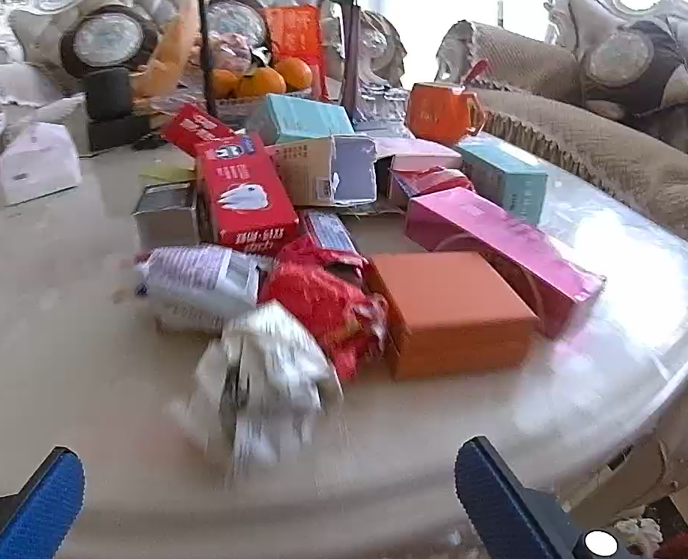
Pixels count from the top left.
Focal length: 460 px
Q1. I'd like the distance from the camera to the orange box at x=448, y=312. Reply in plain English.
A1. The orange box at x=448, y=312 lies at roughly 18.4 centimeters from the camera.

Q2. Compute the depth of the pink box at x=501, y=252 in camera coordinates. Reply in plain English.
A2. The range from the camera to the pink box at x=501, y=252 is 23.2 centimeters.

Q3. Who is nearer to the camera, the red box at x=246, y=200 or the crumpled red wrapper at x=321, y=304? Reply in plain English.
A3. Measured from the camera, the closer of the red box at x=246, y=200 and the crumpled red wrapper at x=321, y=304 is the crumpled red wrapper.

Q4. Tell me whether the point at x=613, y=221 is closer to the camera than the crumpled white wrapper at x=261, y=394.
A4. no

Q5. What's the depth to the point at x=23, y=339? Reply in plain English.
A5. In this image, the depth of the point at x=23, y=339 is roughly 18.4 centimeters.

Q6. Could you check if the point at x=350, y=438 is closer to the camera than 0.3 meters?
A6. yes

